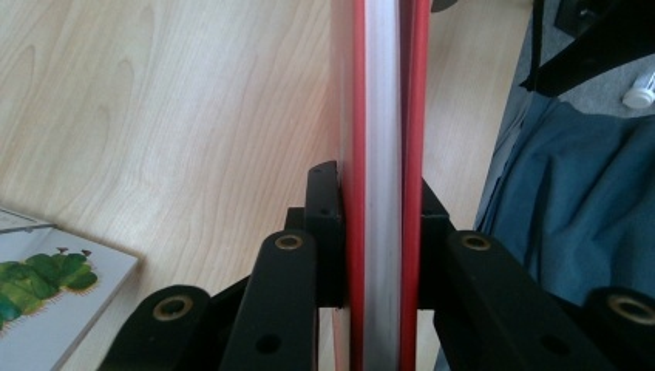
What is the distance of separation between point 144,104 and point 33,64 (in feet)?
0.27

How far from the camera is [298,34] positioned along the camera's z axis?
309 millimetres

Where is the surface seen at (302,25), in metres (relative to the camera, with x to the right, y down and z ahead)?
(-0.024, -0.149, 0.310)

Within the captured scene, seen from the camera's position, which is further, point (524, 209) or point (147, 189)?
point (524, 209)

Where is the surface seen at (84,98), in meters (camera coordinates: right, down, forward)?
(-0.192, -0.069, 0.263)

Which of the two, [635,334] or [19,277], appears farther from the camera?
[19,277]

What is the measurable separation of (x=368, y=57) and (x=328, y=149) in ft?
0.80

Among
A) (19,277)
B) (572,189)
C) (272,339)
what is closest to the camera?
(272,339)

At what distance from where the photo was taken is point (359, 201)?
0.07m

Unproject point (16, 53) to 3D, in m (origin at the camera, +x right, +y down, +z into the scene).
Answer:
(-0.236, -0.100, 0.253)

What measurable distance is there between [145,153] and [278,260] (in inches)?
9.75

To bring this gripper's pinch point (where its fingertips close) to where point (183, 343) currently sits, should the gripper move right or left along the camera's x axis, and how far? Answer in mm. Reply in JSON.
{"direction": "left", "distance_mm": 32}

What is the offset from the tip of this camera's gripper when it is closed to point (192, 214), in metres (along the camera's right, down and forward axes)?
(-0.122, 0.022, 0.166)

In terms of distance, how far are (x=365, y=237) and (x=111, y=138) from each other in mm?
271

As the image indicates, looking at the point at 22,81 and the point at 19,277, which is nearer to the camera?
the point at 19,277

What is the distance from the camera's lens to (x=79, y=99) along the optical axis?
10.31 inches

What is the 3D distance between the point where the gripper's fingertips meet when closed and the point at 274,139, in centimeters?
19.9

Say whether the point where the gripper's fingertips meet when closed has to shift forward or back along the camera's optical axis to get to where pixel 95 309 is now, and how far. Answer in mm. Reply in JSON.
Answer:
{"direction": "forward", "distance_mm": 94}

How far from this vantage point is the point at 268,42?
0.990 feet

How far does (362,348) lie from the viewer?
0.07 metres

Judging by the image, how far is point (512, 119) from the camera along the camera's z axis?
0.38 m

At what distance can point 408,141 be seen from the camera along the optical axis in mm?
69

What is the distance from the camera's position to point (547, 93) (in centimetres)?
41.5

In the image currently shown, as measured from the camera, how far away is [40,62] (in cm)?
25.7

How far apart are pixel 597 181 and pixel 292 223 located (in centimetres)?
35.5

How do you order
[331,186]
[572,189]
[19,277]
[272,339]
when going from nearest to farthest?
1. [272,339]
2. [331,186]
3. [19,277]
4. [572,189]

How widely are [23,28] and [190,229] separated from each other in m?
0.20
